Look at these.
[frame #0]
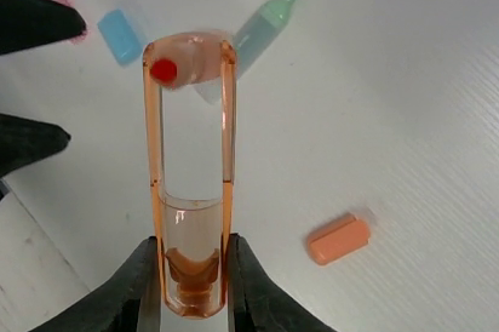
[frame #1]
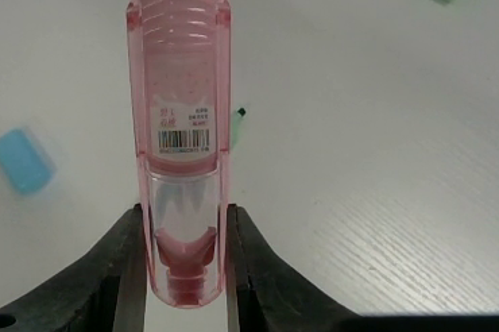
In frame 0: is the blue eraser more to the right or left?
left

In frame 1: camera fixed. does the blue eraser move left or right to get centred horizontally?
right

